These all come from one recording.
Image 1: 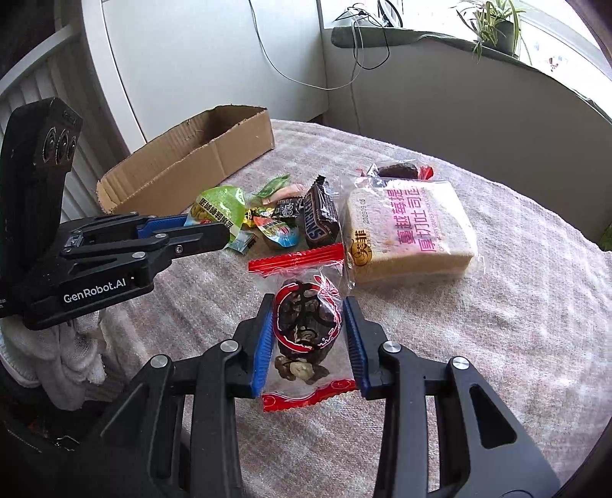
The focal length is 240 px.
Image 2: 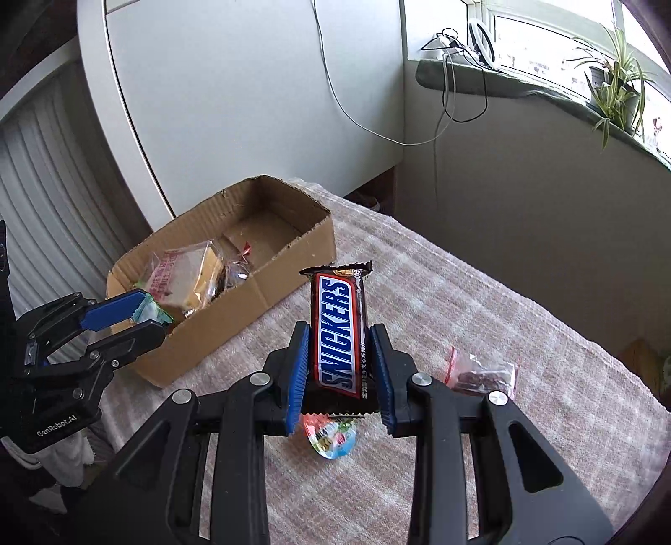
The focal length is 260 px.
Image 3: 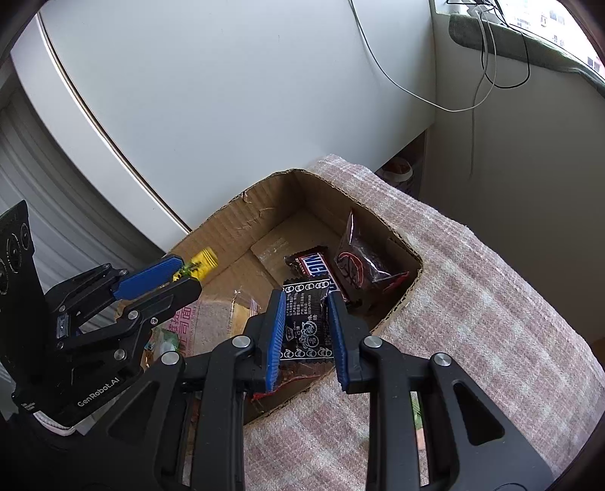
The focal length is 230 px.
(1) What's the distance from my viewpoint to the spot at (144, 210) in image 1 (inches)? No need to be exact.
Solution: That's 8 inches.
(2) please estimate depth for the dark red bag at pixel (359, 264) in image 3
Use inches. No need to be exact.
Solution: Maybe 6 inches.
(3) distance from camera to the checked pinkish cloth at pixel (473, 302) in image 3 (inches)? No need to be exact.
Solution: Estimated at 6 inches.
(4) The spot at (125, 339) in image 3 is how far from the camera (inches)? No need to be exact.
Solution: Estimated at 3 inches.
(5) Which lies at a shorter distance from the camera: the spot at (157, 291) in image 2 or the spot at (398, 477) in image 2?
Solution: The spot at (398, 477) in image 2 is nearer.
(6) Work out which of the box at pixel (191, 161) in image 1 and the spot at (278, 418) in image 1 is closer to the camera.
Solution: It's the spot at (278, 418) in image 1.
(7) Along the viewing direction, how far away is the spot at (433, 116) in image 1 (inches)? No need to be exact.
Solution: 21 inches, roughly.
